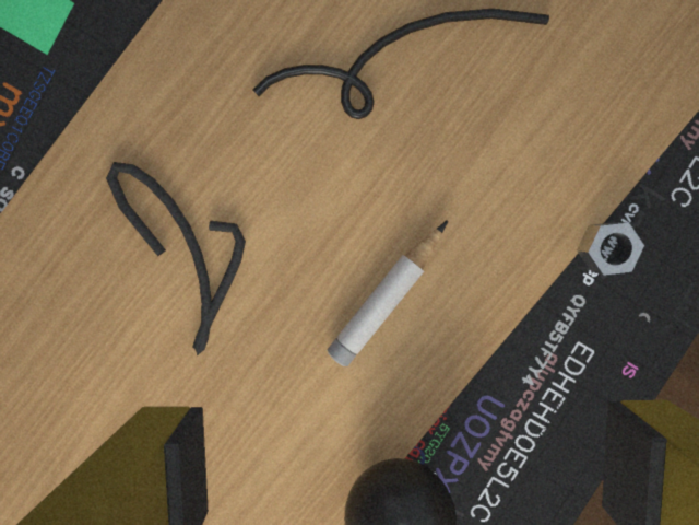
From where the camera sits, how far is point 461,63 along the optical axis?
0.276 m

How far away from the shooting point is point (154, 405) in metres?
0.289

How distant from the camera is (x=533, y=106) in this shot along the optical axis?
27.9 cm

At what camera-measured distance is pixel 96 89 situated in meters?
0.272

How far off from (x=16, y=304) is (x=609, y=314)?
0.321m

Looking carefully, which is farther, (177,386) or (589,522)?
(589,522)

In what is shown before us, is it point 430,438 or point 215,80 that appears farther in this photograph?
point 430,438

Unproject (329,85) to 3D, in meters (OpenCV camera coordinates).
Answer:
(-0.010, -0.092, 0.275)

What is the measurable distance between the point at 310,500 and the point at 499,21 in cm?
27.7

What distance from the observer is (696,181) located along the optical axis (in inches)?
11.33

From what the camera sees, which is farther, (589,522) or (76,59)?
(589,522)

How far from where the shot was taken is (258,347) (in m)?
0.288

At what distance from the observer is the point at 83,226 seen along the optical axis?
0.913 feet

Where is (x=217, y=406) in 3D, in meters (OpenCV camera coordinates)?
(-0.072, 0.079, 0.290)

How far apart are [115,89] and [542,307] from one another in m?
0.254

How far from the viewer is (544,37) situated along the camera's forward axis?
0.276 meters

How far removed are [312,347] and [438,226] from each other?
0.093 m

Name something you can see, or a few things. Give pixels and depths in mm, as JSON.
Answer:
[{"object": "nut", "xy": [623, 255], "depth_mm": 282}, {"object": "ball", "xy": [399, 496], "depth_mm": 250}, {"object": "marker", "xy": [383, 300], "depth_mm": 273}]
